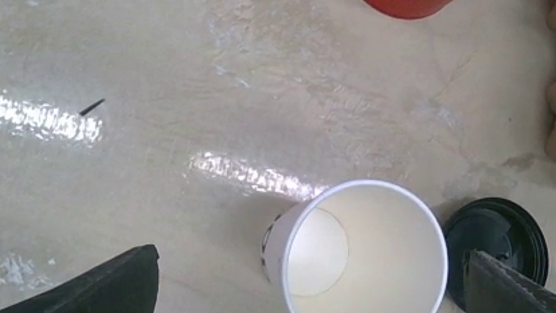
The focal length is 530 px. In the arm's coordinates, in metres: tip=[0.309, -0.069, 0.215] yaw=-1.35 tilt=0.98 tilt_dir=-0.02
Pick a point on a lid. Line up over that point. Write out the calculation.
Lid: pixel (494, 226)
Spot straight below the gripper: (215, 238)
Offset right in the picture: about 0.213 m
Offset up in the picture: about 0.009 m
Picture right, in the arm's axes = (cos(yaw), sin(yaw)) = (cos(-1.35), sin(-1.35)) = (0.219, -0.976)
Picture up, in the arm's axes = (-sin(yaw), cos(yaw)) = (0.976, 0.219)
Move = offset right * picture right + offset up * picture up = 0.213 * (0.219, -0.976) + 0.009 * (0.976, 0.219) = (0.055, -0.206) m
Goal = tip + move = (0.309, -0.069) + (0.055, -0.206) = (0.364, -0.275) m
Length of the move = sqrt(0.055^2 + (-0.206)^2) = 0.213 m
Lined up before the move (within 0.02 m)? 0.213 >= 0.02, so no
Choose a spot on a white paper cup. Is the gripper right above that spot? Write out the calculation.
White paper cup: pixel (357, 257)
Spot straight below the gripper: (215, 238)
Offset right in the picture: about 0.098 m
Offset up in the picture: about -0.013 m
Picture right, in the arm's axes = (cos(yaw), sin(yaw)) = (cos(-1.35), sin(-1.35)) = (0.219, -0.976)
Picture up, in the arm's axes = (-sin(yaw), cos(yaw)) = (0.976, 0.219)
Move = offset right * picture right + offset up * picture up = 0.098 * (0.219, -0.976) + (-0.013) * (0.976, 0.219) = (0.009, -0.098) m
Goal = tip + move = (0.309, -0.069) + (0.009, -0.098) = (0.318, -0.167) m
Length of the move = sqrt(0.009^2 + (-0.098)^2) = 0.098 m
Lined up (within 0.02 m)? 0.098 >= 0.02, so no
